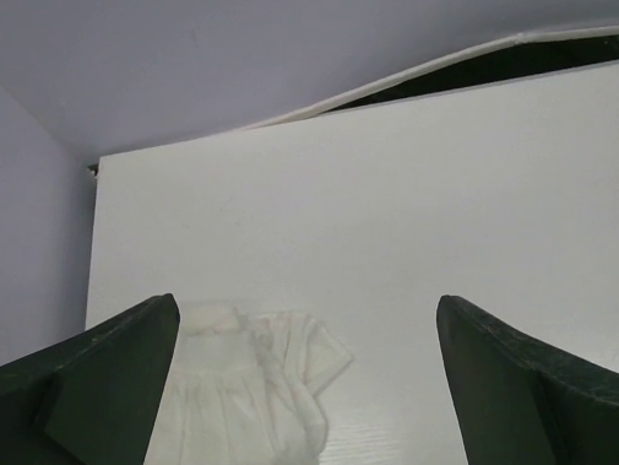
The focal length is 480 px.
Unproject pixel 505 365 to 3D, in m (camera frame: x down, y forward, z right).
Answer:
(0.027, 0.094, 0.039)

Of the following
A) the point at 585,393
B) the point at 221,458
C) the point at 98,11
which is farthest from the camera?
the point at 98,11

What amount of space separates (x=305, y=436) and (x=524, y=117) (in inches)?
18.02

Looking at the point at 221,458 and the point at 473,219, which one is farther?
the point at 473,219

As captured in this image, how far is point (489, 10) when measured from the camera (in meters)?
0.599

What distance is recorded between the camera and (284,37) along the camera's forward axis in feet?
1.866

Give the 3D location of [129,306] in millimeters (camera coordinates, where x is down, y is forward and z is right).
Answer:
(85, 552, -206)

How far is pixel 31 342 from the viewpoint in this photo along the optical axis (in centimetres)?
50.7

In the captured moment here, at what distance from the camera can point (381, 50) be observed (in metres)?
0.620

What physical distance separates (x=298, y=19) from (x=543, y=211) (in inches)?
13.84

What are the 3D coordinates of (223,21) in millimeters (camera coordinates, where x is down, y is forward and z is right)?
(-230, 534, -94)

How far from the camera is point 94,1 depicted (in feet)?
1.593

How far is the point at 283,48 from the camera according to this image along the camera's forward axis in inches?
22.91

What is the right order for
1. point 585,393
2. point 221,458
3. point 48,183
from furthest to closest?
1. point 48,183
2. point 221,458
3. point 585,393

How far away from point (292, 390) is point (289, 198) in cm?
23.6

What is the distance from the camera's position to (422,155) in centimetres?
59.0

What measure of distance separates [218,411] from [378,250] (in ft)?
0.790

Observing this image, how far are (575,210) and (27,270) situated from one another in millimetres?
607

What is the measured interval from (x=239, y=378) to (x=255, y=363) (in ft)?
0.065

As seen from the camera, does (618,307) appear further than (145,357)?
Yes

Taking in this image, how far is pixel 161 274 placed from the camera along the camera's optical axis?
1.855 ft

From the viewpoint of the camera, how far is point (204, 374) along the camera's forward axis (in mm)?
429
